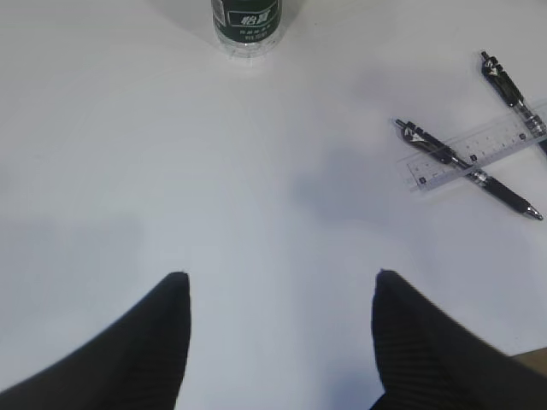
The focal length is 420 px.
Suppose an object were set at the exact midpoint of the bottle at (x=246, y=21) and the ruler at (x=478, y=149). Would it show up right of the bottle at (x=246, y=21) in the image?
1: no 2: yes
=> 2
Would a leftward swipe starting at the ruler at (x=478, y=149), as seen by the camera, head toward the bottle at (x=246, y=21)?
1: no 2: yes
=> 2
